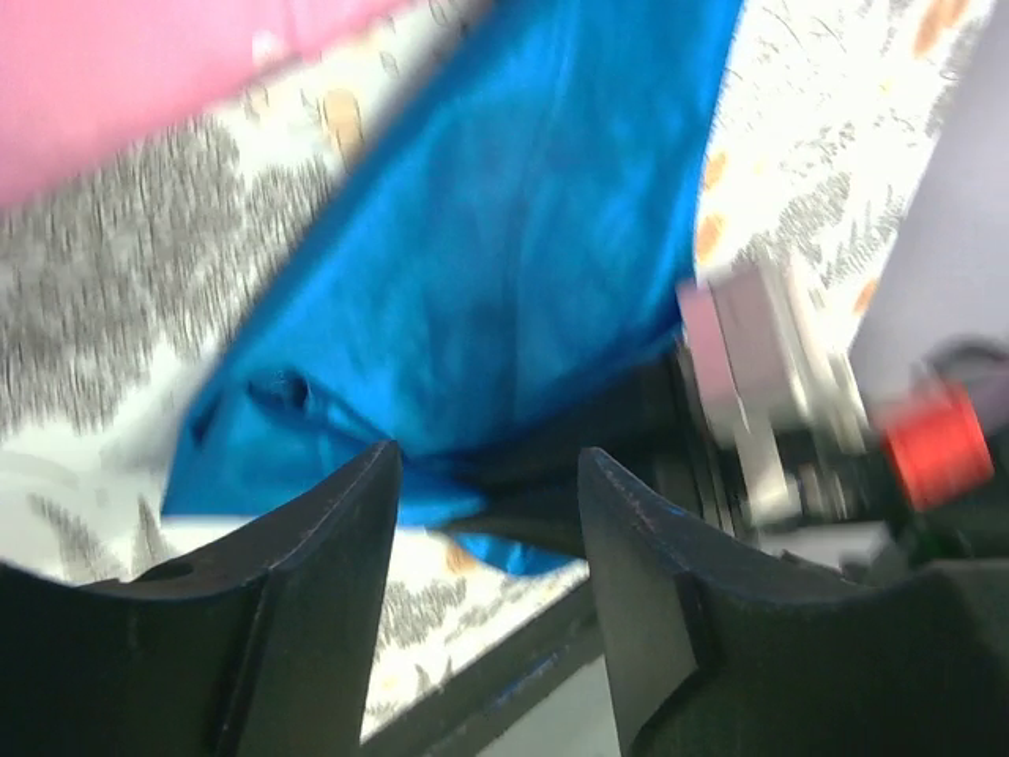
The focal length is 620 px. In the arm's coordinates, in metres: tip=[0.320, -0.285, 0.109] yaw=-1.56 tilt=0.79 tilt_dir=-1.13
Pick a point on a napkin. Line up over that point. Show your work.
Napkin: at (505, 237)
Where the gripper would land: (316, 336)
Offset right in the picture ≈ 0.079 m
Offset up in the picture ≈ 0.015 m
Picture right, in the arm's axes = (cos(yaw), sin(yaw)) = (cos(-1.56), sin(-1.56)) = (0.011, -1.000)
Picture up, in the arm's axes = (-sin(yaw), cos(yaw)) = (1.000, 0.011)
Move = offset right × picture right + offset up × picture up = 0.079 × (0.011, -1.000) + 0.015 × (1.000, 0.011) = (0.016, -0.079) m
New position = tip + move = (0.320, -0.285) + (0.016, -0.079) = (0.336, -0.364) m
Distance to move = √(0.016² + (-0.079)²) = 0.081 m
Lined up to begin with (within 0.02 m)? 0.081 ≥ 0.02, so no
